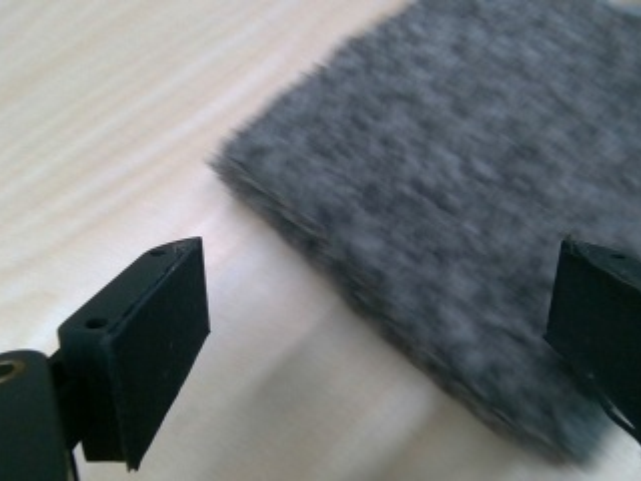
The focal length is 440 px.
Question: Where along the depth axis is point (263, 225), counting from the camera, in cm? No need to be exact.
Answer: 15cm

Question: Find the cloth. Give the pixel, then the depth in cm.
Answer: (497, 171), 13cm

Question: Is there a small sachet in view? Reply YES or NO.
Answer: NO

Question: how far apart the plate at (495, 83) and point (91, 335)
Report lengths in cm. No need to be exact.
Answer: can't see any plate

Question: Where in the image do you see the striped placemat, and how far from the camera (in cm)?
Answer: not in frame

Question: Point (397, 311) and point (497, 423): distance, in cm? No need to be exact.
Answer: 4cm

